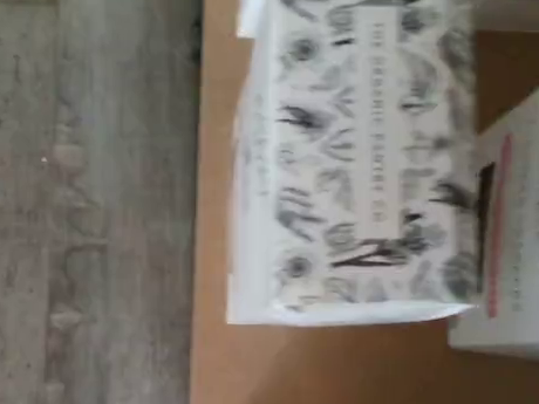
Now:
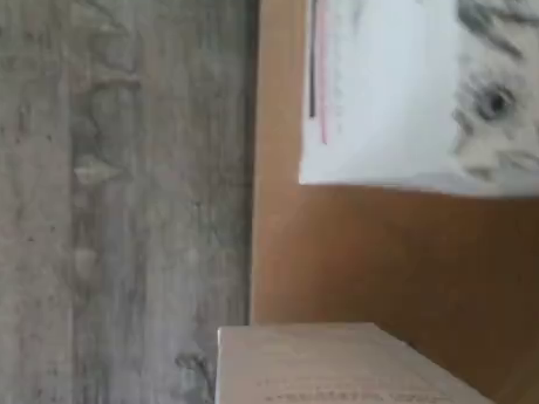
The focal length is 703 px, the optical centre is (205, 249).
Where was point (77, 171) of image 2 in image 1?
[53, 317]
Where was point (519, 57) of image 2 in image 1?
[311, 241]
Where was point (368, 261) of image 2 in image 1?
[285, 389]
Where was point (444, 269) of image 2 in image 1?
[346, 395]
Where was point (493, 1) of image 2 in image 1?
[294, 208]
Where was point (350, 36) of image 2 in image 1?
[243, 220]
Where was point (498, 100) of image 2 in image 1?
[299, 265]
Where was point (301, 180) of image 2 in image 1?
[228, 321]
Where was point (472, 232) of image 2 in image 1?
[366, 365]
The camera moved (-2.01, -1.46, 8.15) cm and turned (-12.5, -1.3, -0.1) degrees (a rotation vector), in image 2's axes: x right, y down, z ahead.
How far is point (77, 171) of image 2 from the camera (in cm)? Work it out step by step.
In image 1: (53, 317)
Lens distortion: small
Without the rotation = (53, 317) rotated by (12.5, 1.3, 0.1) degrees = (69, 163)
Shift in x = 69 - 77 = -8 px, too small to triangulate
Depth by eye: about 38.1 cm
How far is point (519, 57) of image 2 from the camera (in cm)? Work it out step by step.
In image 1: (311, 241)
Lens distortion: small
Without the rotation = (311, 241) rotated by (12.5, 1.3, 0.1) degrees = (331, 85)
Shift in x = 331 - 519 = -188 px
Pixels from centre = 331 - 205 = 126 px
Depth = (focal length * move right - pixels from centre * move ahead) / shift = (703 * (-2.01) - 126 * 8.15) / (-188) = (-1413.03 - 1026.9) / (-188) = -2439.93 / (-188) = 13.0 cm
